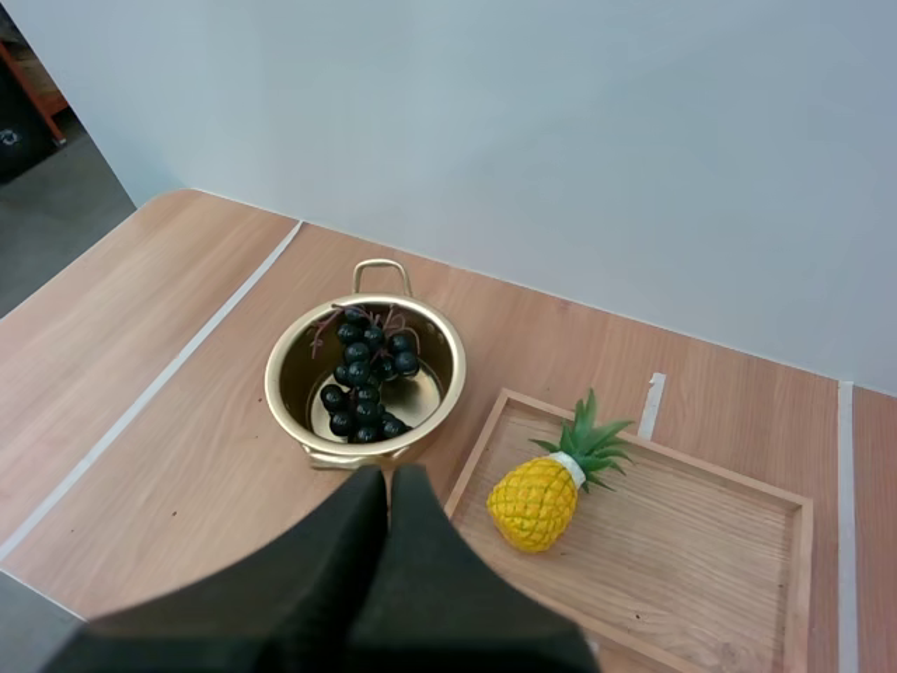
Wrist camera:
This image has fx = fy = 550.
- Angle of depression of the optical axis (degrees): 51°
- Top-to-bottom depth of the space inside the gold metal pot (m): 0.066 m
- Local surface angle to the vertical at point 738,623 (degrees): 89°
